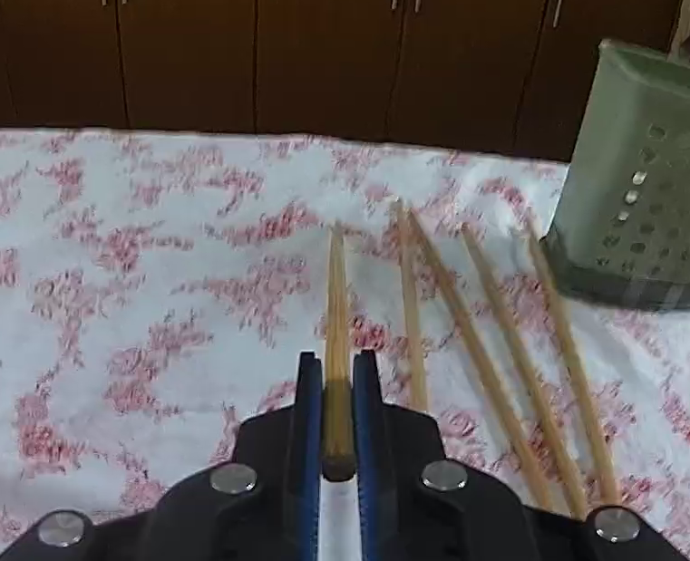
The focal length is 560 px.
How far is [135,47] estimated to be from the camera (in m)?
1.343

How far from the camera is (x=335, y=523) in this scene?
213 mm

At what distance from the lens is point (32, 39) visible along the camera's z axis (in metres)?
1.294

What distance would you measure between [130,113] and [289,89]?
1.572 feet

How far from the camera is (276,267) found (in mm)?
325

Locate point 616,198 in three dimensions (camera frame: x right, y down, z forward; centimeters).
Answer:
(15.0, -4.3, 27.9)

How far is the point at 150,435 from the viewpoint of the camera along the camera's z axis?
0.234m

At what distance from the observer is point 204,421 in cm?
24.3

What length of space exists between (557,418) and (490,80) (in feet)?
4.487

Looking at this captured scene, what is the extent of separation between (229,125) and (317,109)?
0.259 m

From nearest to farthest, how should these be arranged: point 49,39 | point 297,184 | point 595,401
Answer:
1. point 595,401
2. point 297,184
3. point 49,39

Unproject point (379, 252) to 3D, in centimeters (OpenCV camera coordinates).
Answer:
(2.1, -1.7, 34.3)

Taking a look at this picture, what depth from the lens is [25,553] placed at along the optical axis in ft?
0.207

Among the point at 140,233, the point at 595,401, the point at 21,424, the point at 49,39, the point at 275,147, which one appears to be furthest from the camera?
the point at 49,39

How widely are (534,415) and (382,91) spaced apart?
1.338 m

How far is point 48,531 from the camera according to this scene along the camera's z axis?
6.8cm

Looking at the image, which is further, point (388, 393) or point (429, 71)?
point (429, 71)

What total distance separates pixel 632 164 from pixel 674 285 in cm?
10.0

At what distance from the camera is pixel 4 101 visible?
4.660 ft

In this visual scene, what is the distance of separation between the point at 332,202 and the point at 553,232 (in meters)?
0.151

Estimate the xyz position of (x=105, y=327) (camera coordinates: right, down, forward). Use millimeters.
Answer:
(-127, 27, 277)

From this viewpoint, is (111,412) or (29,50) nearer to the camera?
(111,412)

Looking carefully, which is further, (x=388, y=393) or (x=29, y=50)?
(x=29, y=50)
